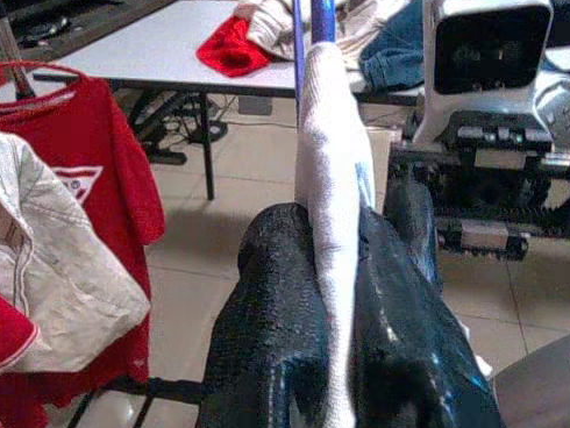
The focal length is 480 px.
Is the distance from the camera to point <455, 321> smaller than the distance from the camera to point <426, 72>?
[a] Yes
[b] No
[a]
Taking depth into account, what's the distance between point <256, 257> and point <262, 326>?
0.014 metres
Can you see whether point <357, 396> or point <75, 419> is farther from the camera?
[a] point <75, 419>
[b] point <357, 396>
[a]
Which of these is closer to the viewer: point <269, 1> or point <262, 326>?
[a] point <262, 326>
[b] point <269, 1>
[a]
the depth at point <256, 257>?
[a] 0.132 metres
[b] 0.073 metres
[b]
